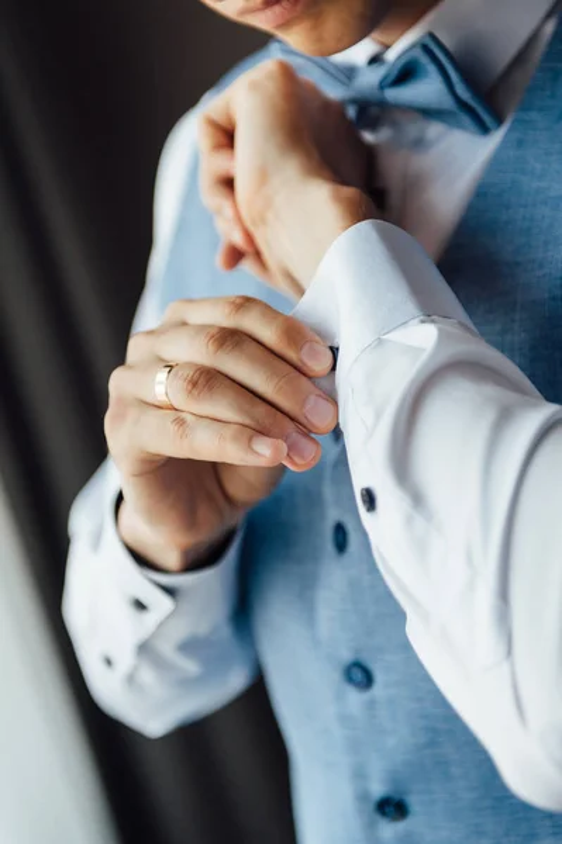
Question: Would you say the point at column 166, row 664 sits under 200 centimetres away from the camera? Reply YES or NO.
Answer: YES

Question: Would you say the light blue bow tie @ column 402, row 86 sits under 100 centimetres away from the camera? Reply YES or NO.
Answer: YES

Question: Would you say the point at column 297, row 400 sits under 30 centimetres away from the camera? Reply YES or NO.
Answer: NO

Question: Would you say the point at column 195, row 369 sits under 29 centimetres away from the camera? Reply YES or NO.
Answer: NO

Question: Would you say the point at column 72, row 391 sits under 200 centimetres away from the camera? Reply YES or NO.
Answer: YES

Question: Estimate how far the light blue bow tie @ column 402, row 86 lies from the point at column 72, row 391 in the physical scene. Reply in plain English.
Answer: A string stretched from the point at column 72, row 391 to the light blue bow tie @ column 402, row 86 would measure 38.7 centimetres.

